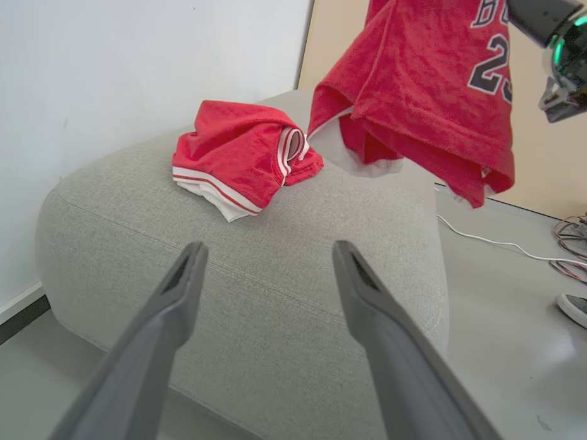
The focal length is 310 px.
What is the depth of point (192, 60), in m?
0.754
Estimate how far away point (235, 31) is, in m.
0.877
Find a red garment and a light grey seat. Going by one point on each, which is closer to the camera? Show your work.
Red garment: at (412, 100), depth ≈ 18.4 cm
Light grey seat: at (271, 366), depth ≈ 31.9 cm
Compare the depths: 18.4 < 31.9
Closer: red garment
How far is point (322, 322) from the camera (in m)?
0.303
